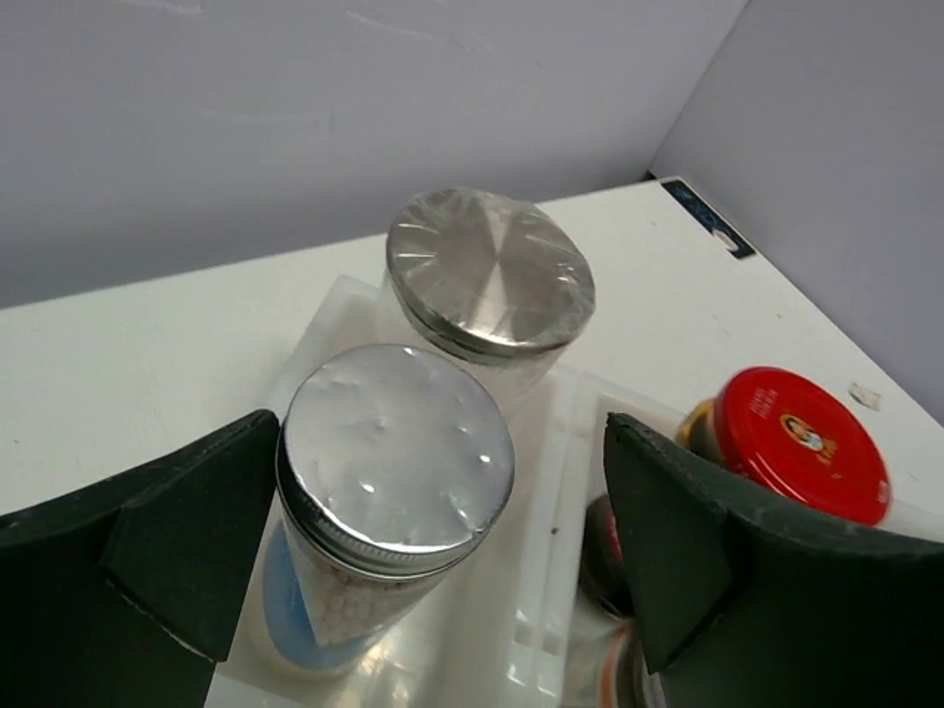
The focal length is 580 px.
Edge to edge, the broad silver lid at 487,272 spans 64mm.
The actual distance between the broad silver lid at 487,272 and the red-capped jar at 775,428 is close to 112mm.
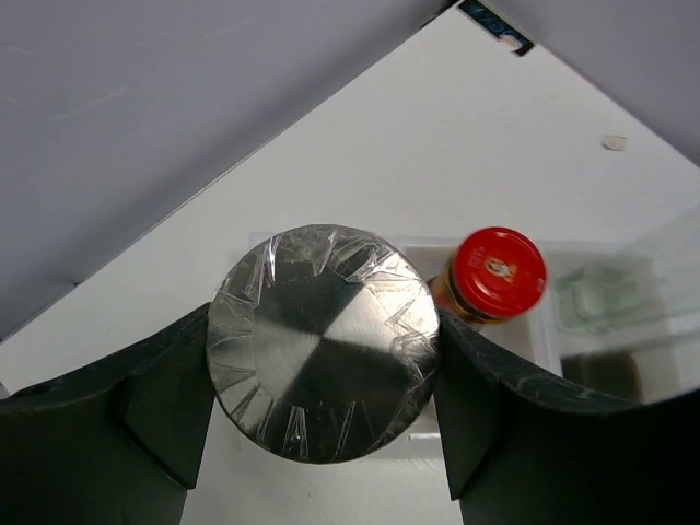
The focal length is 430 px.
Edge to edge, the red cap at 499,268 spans 63mm.
